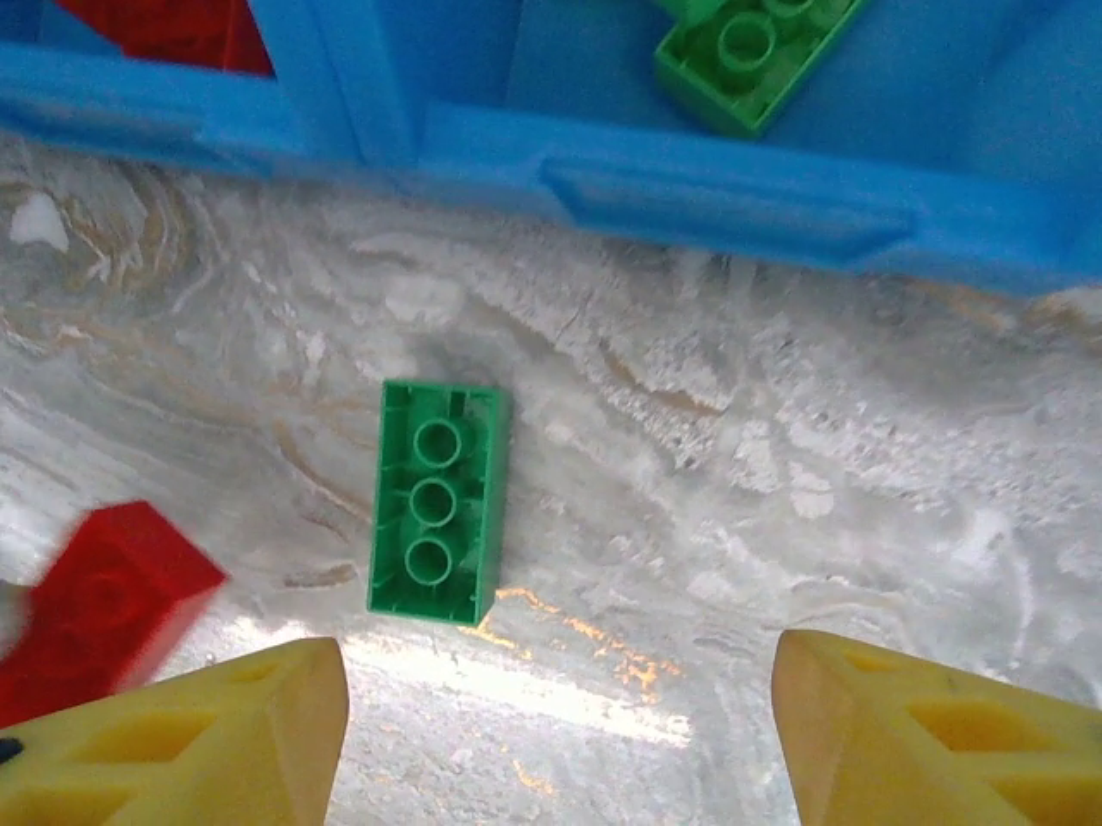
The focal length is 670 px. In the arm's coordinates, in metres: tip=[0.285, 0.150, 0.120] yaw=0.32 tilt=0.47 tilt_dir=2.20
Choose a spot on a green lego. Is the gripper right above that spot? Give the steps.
Green lego: pixel (436, 499)
Where the gripper would land: (613, 536)
Offset right in the picture ≈ -0.048 m
Offset up in the picture ≈ 0.013 m
Picture right, in the arm's axes = (cos(yaw), sin(yaw)) = (cos(0.32), sin(0.32)) = (0.949, 0.315)
Picture up, in the arm's axes = (-sin(yaw), cos(yaw)) = (-0.315, 0.949)
Move = offset right * picture right + offset up * picture up = -0.048 * (0.949, 0.315) + 0.013 * (-0.315, 0.949) = (-0.050, -0.003) m
New position = tip + move = (0.285, 0.150) + (-0.050, -0.003) = (0.235, 0.147) m
Length of the move = sqrt((-0.050)^2 + (-0.003)^2) = 0.050 m
Lined up (within 0.02 m)? 0.050 >= 0.02, so no
